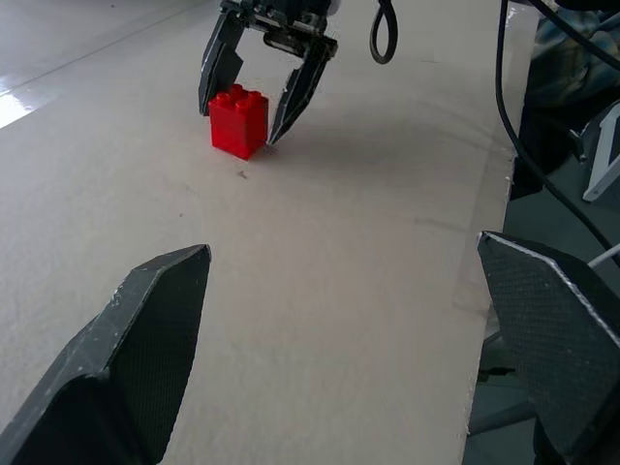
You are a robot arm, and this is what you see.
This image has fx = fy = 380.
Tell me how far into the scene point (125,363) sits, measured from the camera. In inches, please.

About 2.4 in.

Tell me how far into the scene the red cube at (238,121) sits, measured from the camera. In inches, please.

About 10.2 in.

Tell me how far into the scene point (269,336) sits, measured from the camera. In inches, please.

About 7.4 in.

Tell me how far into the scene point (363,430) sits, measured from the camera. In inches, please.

About 6.4 in.

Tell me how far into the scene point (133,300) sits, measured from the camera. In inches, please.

About 2.6 in.

